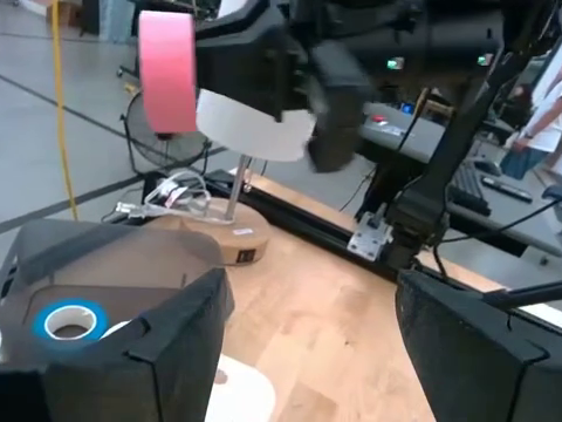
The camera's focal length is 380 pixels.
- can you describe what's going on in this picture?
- a robot arm is reaching over a light wooden table, holding something pink near a lamp with a white shade. a see-through grey container sits on the left, and dark gripper fingers poke in from the bottom. behind the table there's a grey floor, a fan, a desk with computer gear and part of a person.
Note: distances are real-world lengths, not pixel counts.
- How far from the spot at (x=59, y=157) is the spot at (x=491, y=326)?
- I'd say 290.9 centimetres.
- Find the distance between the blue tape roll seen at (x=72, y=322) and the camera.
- It's about 35.6 centimetres away.
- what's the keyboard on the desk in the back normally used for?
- typing on a computer
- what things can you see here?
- a black robot arm, a lamp, a pink object, a blue and white ring-shaped roll, a see-through container, a fan, a keyboard and a wooden table.
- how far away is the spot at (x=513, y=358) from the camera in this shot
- The spot at (x=513, y=358) sits about 6.1 centimetres away.
